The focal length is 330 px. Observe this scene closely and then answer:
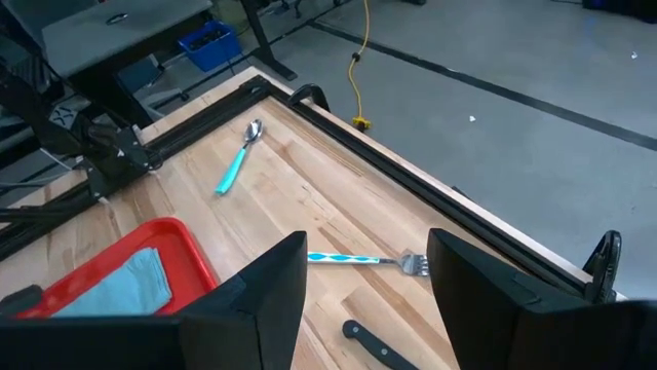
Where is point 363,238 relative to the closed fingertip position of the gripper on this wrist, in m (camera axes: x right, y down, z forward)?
(0.031, 0.057, 0.363)

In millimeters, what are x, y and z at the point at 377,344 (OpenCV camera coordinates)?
(48, 178, 373)

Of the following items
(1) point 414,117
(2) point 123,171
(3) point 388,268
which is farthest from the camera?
(1) point 414,117

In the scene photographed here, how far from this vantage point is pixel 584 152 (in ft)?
4.912

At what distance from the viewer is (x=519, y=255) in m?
0.390

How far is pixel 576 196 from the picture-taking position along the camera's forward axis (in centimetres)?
136.4

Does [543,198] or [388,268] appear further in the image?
[543,198]

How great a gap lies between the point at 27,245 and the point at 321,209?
0.592 m

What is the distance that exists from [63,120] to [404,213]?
1.970 feet

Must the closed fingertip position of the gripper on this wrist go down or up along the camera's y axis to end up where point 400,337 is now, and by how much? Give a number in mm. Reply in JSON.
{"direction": "down", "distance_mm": 153}

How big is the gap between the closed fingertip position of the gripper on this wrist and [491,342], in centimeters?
4.8

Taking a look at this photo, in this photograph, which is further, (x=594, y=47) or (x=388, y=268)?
(x=594, y=47)

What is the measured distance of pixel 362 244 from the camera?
1.530 feet

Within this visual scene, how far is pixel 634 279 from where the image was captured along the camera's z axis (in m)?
1.111

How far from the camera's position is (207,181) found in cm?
64.0

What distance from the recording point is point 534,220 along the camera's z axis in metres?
1.338

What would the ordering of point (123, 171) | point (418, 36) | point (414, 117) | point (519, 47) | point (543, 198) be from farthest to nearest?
point (418, 36), point (519, 47), point (414, 117), point (543, 198), point (123, 171)

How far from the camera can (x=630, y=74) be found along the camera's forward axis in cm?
175.8

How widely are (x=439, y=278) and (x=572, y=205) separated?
1.564 metres

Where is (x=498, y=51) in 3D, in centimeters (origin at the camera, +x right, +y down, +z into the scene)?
(108.1, -88.0, 218.7)

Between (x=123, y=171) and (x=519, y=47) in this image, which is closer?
(x=123, y=171)

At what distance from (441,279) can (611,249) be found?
35.7 centimetres

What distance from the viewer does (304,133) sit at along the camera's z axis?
0.665 m

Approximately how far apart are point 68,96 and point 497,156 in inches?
65.72

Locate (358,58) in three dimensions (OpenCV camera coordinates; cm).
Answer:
(18.7, -97.9, 256.8)

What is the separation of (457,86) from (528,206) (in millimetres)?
955

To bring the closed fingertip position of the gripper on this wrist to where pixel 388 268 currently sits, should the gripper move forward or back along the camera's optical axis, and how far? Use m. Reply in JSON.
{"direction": "forward", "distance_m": 0.323}
